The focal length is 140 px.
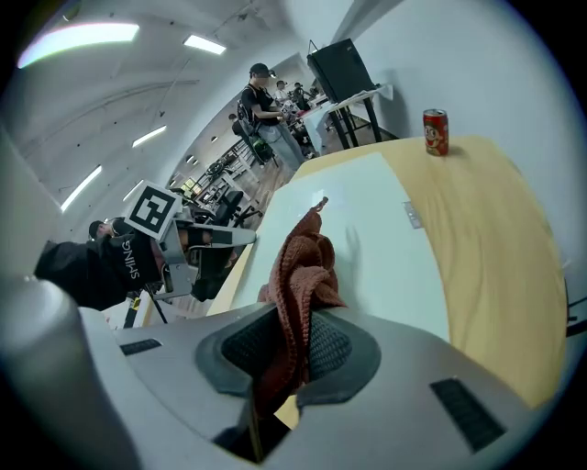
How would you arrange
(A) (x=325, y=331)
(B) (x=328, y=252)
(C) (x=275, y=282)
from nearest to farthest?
(A) (x=325, y=331) → (C) (x=275, y=282) → (B) (x=328, y=252)

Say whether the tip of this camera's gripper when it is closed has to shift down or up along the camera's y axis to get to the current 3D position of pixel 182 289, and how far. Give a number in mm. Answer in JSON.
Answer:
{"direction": "down", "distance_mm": 31}

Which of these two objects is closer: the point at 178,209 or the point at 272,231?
the point at 178,209

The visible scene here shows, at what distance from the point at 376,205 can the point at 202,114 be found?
561.6cm

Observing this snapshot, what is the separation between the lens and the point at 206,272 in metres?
0.207

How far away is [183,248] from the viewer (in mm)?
174

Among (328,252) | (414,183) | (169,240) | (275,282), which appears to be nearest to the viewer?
(275,282)

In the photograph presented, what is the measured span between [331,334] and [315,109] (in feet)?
6.122

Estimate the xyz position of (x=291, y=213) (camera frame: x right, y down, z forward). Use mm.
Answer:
(-2, -32, 243)

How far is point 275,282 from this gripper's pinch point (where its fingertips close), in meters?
0.025

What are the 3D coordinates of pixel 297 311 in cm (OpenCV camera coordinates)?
(0.3, 5.2, 8.3)

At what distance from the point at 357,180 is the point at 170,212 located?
27.2 centimetres

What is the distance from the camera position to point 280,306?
0.279 ft

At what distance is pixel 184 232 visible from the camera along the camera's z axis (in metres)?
0.170

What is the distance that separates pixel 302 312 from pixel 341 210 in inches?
5.61

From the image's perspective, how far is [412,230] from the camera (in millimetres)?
114

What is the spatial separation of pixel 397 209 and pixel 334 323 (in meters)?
0.141

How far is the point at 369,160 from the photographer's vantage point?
8.34 inches

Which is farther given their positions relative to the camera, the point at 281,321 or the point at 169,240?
the point at 169,240

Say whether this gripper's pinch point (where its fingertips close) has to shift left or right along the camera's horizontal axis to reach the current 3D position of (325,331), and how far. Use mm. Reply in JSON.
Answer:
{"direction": "right", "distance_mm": 26}

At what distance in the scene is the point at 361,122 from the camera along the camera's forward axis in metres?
2.172

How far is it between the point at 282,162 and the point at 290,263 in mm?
3394

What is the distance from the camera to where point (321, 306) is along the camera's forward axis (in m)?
0.086

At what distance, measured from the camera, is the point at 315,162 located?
45.6 centimetres

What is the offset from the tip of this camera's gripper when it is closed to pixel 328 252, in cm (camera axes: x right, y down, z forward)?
(4.0, -3.4, 1.6)

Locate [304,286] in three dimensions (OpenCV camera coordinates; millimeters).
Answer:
(7, 35, 85)

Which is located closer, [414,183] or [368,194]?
[368,194]
